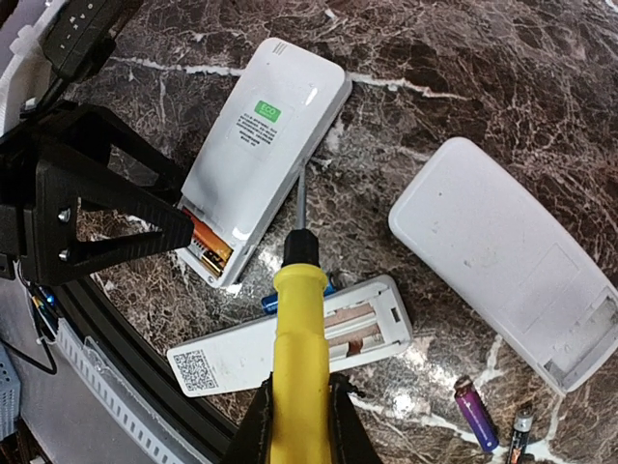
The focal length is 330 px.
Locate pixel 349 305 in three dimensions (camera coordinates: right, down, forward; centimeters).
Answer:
(2.2, 3.3, 14.5)

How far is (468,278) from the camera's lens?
4.95 inches

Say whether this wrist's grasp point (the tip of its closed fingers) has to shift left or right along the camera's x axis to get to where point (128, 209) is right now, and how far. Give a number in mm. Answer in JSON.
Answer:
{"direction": "left", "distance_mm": 78}

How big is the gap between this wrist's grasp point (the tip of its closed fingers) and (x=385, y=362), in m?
0.082

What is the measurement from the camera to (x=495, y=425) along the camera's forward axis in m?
0.137

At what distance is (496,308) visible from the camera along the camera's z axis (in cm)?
12.1

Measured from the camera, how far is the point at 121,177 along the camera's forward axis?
0.133 m

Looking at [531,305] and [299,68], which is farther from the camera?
[299,68]

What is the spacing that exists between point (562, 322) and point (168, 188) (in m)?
0.217

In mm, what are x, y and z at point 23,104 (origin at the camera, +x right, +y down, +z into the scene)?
(-134, -62, 113)

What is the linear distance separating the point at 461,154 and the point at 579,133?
0.069m

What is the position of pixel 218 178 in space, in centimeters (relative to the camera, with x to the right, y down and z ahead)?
(-4.3, -2.9, 17.1)

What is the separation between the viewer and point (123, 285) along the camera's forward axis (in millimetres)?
236

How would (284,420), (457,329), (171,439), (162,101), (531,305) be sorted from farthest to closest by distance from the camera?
(171,439) > (162,101) > (457,329) > (531,305) > (284,420)

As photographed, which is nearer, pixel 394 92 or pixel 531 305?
pixel 531 305

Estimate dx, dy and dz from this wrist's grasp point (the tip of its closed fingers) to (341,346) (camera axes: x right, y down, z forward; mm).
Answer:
(19, 2, 58)

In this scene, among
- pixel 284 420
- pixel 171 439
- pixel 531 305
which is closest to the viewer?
pixel 284 420

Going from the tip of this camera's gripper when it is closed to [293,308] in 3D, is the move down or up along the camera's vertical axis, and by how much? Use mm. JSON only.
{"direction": "up", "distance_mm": 28}

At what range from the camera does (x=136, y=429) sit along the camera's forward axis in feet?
0.814

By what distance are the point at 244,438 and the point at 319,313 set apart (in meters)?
0.047

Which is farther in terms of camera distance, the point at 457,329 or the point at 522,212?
the point at 457,329

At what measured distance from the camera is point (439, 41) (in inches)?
5.40

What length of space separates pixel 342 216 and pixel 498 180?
3.04 inches

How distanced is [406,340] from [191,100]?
0.620 ft

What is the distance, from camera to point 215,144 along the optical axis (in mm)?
170

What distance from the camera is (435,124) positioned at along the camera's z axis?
14.3 centimetres

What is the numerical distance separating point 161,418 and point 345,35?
0.306 m
